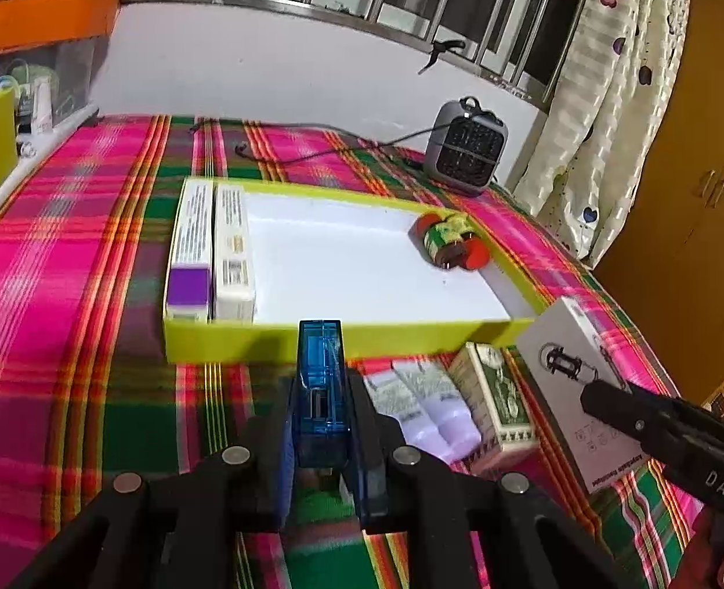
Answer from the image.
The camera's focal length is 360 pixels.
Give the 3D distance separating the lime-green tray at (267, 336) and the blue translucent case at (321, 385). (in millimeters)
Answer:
About 61 mm.
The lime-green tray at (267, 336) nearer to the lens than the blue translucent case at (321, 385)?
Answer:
No.
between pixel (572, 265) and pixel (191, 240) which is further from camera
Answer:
Pixel (572, 265).
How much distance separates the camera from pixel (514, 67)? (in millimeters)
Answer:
About 774 mm.
